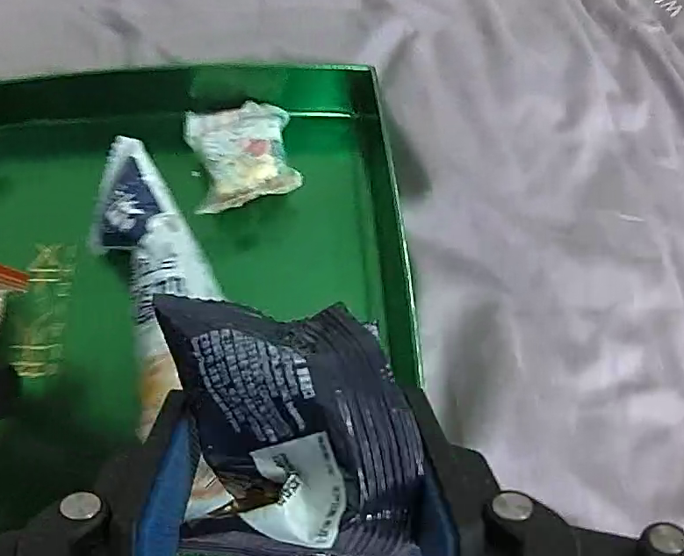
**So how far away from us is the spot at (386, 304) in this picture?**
Maybe 213 millimetres.

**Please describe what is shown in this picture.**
A gripper with dark fingers holds a dark printed packet above a shiny green tray containing other wrapped items, which rests on wrinkled grey fabric.

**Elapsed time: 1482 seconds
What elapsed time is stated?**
The stated elapsed time is 1482 seconds.

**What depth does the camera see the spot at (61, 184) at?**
225 millimetres.

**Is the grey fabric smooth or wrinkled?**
Wrinkled.

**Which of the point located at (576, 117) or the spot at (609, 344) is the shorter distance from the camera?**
It looks like the spot at (609, 344) is nearer.

